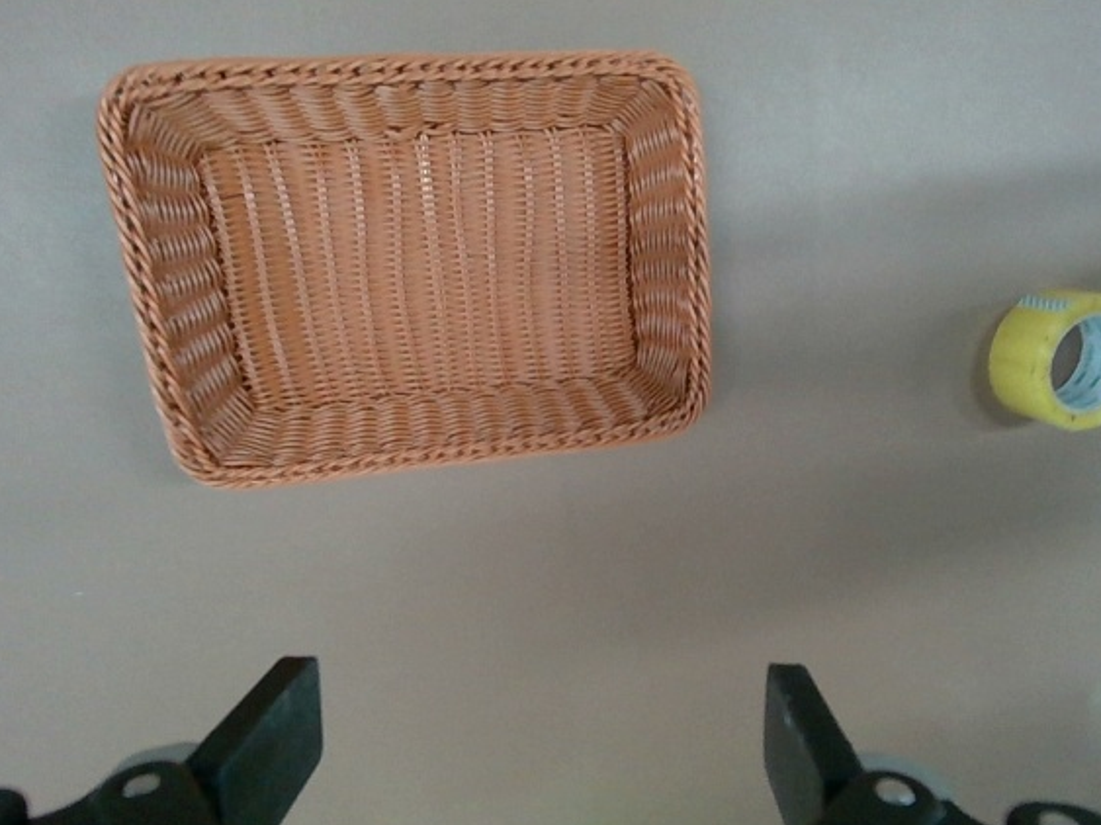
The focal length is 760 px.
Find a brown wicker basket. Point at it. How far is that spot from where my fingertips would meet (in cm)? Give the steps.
Where the fingertips would meet: pixel (545, 705), depth ≈ 16.4 cm
Brown wicker basket: pixel (401, 259), depth ≈ 50.7 cm
Forward = object depth − fingertip depth = 50.7 − 16.4 = 34.3 cm
Right of the fingertips ≈ -11.8 cm
Down from the fingertips ≈ -16.9 cm
Total distance = √(forward² + right² + down²) = √(34.3² + (-11.8)² + (-16.9)²) = 40.0 cm
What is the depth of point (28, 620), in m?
0.52
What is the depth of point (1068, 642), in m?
0.73
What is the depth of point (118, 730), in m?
0.55
